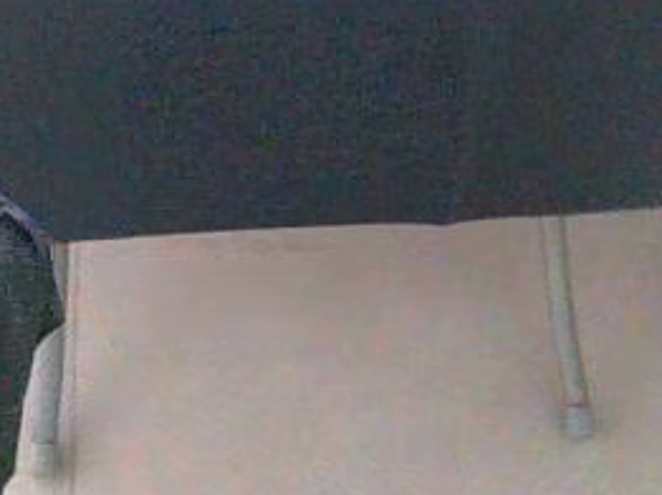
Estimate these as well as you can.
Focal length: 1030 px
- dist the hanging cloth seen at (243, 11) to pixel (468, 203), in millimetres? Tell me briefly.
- The real-world distance between the hanging cloth seen at (243, 11) and pixel (468, 203) is approximately 83 millimetres.
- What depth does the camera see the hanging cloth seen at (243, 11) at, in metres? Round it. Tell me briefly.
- The distance between the lens and the hanging cloth seen at (243, 11) is 0.22 metres.
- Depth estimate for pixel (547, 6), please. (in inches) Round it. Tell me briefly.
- Looking through the camera, pixel (547, 6) is about 9 inches away.
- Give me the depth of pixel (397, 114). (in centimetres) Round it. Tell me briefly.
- Pixel (397, 114) appears at a camera distance of 25 centimetres.
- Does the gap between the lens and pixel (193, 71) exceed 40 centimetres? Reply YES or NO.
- NO.
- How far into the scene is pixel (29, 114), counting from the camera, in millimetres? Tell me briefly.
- Pixel (29, 114) appears at a camera distance of 238 millimetres.
